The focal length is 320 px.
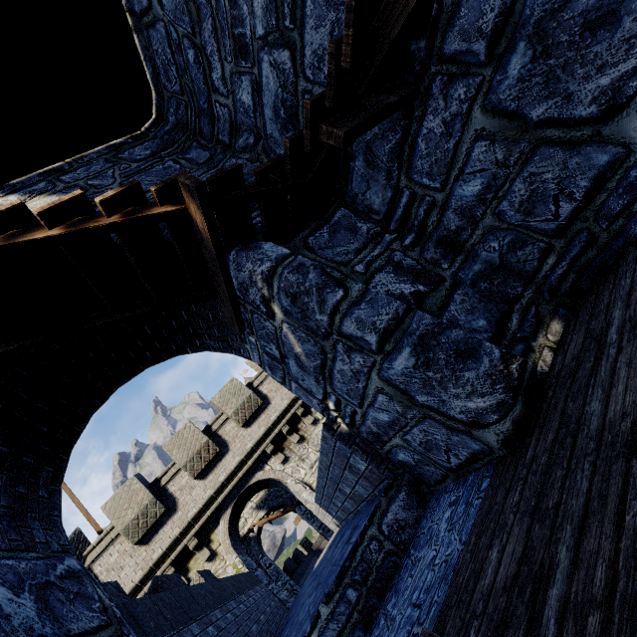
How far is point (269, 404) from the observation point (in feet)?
46.3

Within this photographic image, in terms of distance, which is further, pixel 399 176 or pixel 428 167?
pixel 399 176

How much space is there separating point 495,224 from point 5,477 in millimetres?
5170

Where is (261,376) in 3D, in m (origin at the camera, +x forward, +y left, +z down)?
(14.91, 2.68, 2.73)

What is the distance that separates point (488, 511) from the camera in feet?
6.79

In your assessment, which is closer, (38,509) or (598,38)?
(598,38)

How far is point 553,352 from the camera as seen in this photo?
2.61 meters

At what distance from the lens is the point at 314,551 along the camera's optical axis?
84.2 feet

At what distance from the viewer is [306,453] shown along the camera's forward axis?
13.4m

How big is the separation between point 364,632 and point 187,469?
1095 cm

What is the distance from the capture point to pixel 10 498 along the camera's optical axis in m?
3.00

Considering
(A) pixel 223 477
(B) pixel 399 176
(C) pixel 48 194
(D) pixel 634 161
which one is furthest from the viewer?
(A) pixel 223 477

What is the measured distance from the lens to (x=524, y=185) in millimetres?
2572

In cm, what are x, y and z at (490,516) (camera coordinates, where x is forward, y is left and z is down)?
(200, -108, 124)

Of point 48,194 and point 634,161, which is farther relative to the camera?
point 48,194

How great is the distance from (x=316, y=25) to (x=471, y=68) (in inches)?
55.4

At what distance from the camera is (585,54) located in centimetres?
193

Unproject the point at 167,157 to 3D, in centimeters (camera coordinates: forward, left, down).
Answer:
(433, 205, -218)

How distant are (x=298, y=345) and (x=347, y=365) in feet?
2.11

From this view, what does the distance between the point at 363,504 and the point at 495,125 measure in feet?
18.4

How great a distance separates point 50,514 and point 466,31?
5.76 m

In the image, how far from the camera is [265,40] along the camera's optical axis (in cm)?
311

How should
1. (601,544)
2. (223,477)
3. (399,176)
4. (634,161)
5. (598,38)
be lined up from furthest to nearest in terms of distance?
(223,477), (399,176), (634,161), (598,38), (601,544)
